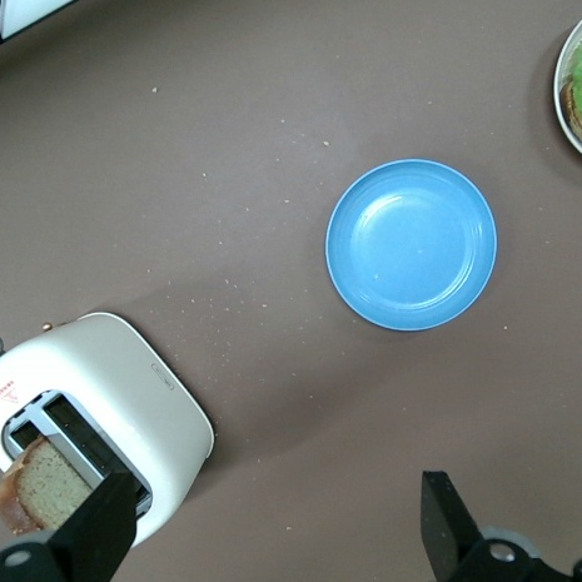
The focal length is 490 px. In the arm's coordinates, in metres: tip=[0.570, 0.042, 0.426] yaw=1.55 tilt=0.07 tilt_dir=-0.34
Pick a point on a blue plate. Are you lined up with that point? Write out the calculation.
Blue plate: at (411, 243)
Going straight down, the gripper lands at: (310, 295)
Offset right in the image ≈ 0.122 m
Offset up in the image ≈ 0.060 m
Image right, in the arm's axes = (cos(yaw), sin(yaw)) = (cos(1.55), sin(1.55)) = (0.021, 1.000)
Image up, in the arm's axes = (-sin(yaw), cos(yaw)) = (-1.000, 0.021)
Move = offset right · image right + offset up · image up = 0.122 · (0.021, 1.000) + 0.060 · (-1.000, 0.021) = (-0.057, 0.123) m
Target = tip + move = (0.570, 0.042) + (-0.057, 0.123) = (0.513, 0.165) m
Length of the move = √((-0.057)² + 0.123²) = 0.136 m
Lined up (within 0.02 m)? 0.136 ≥ 0.02, so no
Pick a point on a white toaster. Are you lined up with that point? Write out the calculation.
White toaster: at (107, 368)
Going straight down, the gripper lands at: (310, 295)
Offset right in the image ≈ -0.199 m
Offset up in the image ≈ -0.051 m
Image right, in the arm's axes = (cos(yaw), sin(yaw)) = (cos(1.55), sin(1.55)) = (0.021, 1.000)
Image up, in the arm's axes = (-sin(yaw), cos(yaw)) = (-1.000, 0.021)
Move = offset right · image right + offset up · image up = -0.199 · (0.021, 1.000) + (-0.051) · (-1.000, 0.021) = (0.047, -0.200) m
Target = tip + move = (0.570, 0.042) + (0.047, -0.200) = (0.617, -0.158) m
Length of the move = √(0.047² + (-0.200)²) = 0.205 m
Lined up (within 0.02 m)? 0.205 ≥ 0.02, so no
